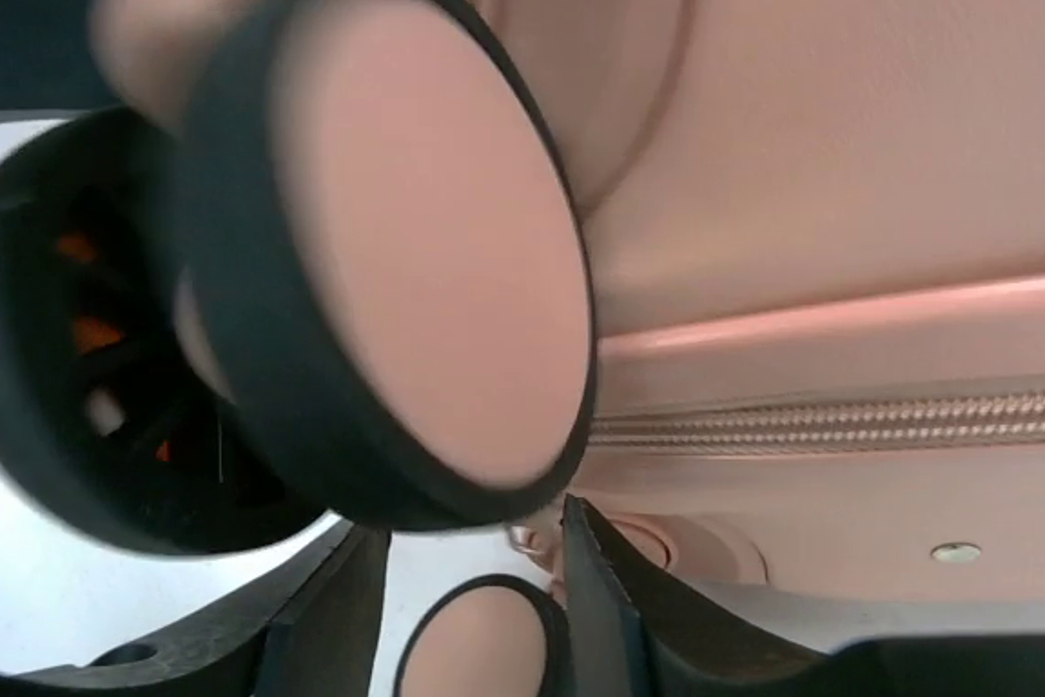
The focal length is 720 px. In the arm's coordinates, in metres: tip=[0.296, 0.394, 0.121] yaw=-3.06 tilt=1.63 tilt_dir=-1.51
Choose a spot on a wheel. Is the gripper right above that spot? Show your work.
Wheel: pixel (483, 694)
Spot straight below the gripper: (534, 611)
Gap right in the picture ≈ -0.014 m
Gap up in the picture ≈ -0.017 m
Picture right, in the arm's axes = (cos(yaw), sin(yaw)) = (cos(-3.06), sin(-3.06)) = (-0.997, -0.082)
Picture up, in the arm's axes = (-sin(yaw), cos(yaw)) = (0.082, -0.997)
Move = gap right · picture right + gap up · picture up = -0.014 · (-0.997, -0.082) + (-0.017) · (0.082, -0.997) = (0.013, 0.018) m
New position = tip + move = (0.296, 0.394) + (0.013, 0.018) = (0.309, 0.412) m
Distance to move = √(0.013² + 0.018²) = 0.022 m
Lined up (within 0.02 m)? 0.022 ≥ 0.02, so no
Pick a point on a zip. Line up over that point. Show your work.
Zip: pixel (987, 422)
Spot straight below the gripper: (534, 611)
Gap right in the picture ≈ 0.082 m
Gap up in the picture ≈ -0.025 m (as if seen from straight overhead; perspective puts the point's pixel above the landing spot)
Picture right, in the arm's axes = (cos(yaw), sin(yaw)) = (cos(-3.06), sin(-3.06)) = (-0.997, -0.082)
Picture up, in the arm's axes = (-sin(yaw), cos(yaw)) = (0.082, -0.997)
Move = gap right · picture right + gap up · picture up = 0.082 · (-0.997, -0.082) + (-0.025) · (0.082, -0.997) = (-0.084, 0.018) m
New position = tip + move = (0.296, 0.394) + (-0.084, 0.018) = (0.212, 0.412) m
Distance to move = √((-0.084)² + 0.018²) = 0.086 m
Lined up already (within 0.02 m)? 0.086 ≥ 0.02, so no
